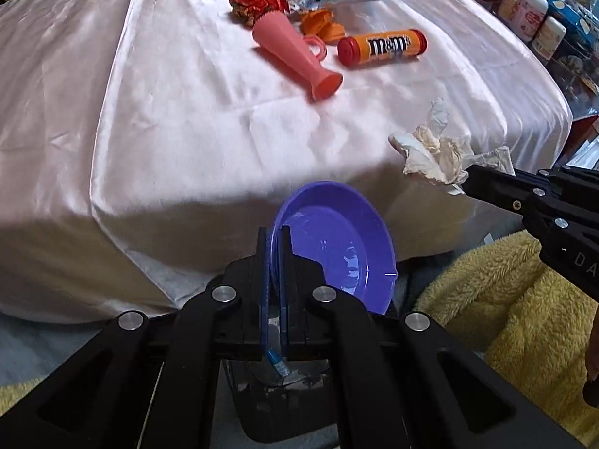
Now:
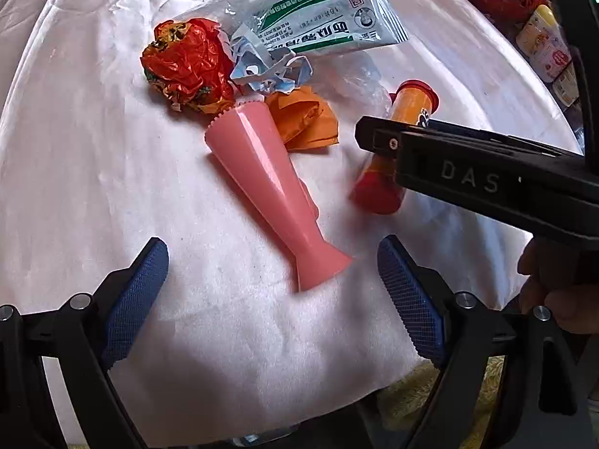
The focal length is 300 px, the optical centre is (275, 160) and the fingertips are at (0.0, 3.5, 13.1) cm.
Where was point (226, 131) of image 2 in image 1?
[269, 22]
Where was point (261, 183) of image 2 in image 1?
[290, 48]
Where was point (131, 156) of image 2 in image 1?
[224, 43]
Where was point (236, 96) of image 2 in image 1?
[286, 12]
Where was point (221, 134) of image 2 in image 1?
[266, 25]
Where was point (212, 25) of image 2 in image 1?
out of view
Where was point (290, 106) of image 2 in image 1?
[315, 15]
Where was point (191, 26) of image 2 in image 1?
out of view
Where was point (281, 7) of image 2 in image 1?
out of view
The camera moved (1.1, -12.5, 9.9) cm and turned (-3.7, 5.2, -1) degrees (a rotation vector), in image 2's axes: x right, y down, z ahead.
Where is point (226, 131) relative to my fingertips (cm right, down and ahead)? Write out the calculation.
In image 1: (269, 22)
Lens distortion: too large to triangulate
Estimated depth ≈ 13.5 cm
Right of the camera = (x − centre x) × depth / focal length = (226 − 275) × 13.5 / 300 = -2.2 cm
Down from the camera = (y − centre y) × depth / focal length = (131 − 160) × 13.5 / 300 = -1.3 cm
From the fingertips = (right, down, depth) − fingertips = (-2.2, -1.3, 13.5) − (0.0, 3.5, 13.1) = (-2.2, -4.8, 0.4) cm
Between the fingers? no
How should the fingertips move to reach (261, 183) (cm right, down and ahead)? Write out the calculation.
In image 1: (290, 48)
Lens distortion: too large to triangulate
Estimated depth ≈ 13.2 cm
Right of the camera = (x − centre x) × depth / focal length = (261 − 275) × 13.2 / 300 = -0.6 cm
Down from the camera = (y − centre y) × depth / focal length = (183 − 160) × 13.2 / 300 = 1.0 cm
From the fingertips = (right, down, depth) − fingertips = (-0.6, 1.0, 13.2) − (0.0, 3.5, 13.1) = (-0.6, -2.5, 0.1) cm
Between the fingers? no
